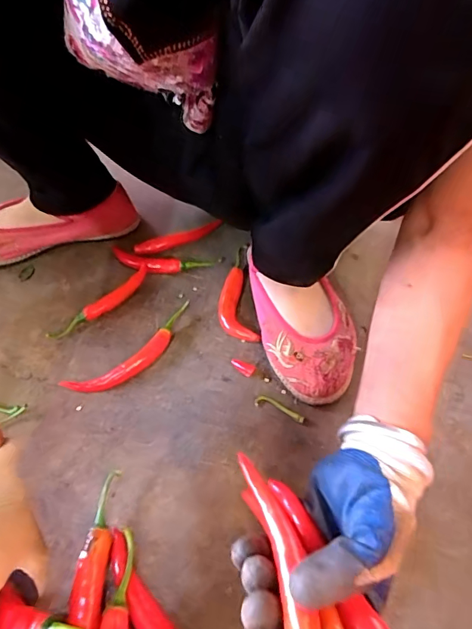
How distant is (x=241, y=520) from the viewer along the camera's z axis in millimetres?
343

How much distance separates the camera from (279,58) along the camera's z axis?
170 millimetres

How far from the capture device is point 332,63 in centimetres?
15.7

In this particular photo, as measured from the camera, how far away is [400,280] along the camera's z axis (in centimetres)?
35.5

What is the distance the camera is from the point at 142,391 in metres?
0.418

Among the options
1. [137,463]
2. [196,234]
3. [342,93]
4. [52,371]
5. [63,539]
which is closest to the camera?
[342,93]

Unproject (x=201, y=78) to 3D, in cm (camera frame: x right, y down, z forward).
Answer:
(-2.1, -13.9, 25.3)

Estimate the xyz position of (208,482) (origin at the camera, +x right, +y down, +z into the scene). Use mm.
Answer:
(-23, 142, 363)

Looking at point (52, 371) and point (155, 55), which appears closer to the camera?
point (155, 55)

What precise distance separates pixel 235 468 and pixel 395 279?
0.210 metres

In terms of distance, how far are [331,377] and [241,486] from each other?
0.127m

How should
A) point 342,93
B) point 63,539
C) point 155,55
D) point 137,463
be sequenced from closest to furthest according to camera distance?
point 342,93
point 155,55
point 63,539
point 137,463

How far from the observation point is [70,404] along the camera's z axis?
405 mm

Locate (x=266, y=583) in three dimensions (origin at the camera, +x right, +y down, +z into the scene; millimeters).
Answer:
(17, 151, 241)

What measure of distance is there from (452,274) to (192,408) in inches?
9.94

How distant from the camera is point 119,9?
0.194 meters

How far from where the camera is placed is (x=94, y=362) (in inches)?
17.12

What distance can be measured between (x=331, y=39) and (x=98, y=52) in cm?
14.3

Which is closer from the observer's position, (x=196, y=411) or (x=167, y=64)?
(x=167, y=64)

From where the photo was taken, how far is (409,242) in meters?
0.359

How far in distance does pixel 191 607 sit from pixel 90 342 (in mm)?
261

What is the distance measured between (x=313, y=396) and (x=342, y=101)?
0.938ft

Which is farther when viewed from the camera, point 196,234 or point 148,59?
point 196,234
